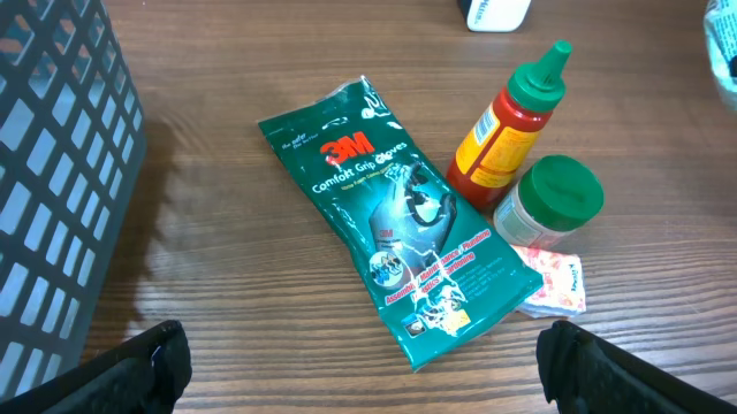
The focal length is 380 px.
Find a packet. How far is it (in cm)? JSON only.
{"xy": [446, 276], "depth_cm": 32.2}
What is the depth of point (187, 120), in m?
0.41
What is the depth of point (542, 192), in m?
0.31
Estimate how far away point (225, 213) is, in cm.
35.8
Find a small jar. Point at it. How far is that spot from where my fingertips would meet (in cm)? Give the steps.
Where the fingertips would meet: pixel (366, 340), depth ≈ 9.5 cm
Small jar: pixel (554, 200), depth ≈ 30.8 cm
Forward = object depth - fingertip depth = 30.8 - 9.5 = 21.3 cm
Right of the fingertips ≈ 15.4 cm
Down from the fingertips ≈ -4.0 cm
Straight-line distance = sqrt(forward^2 + right^2 + down^2) = sqrt(21.3^2 + 15.4^2 + (-4.0)^2) = 26.6 cm
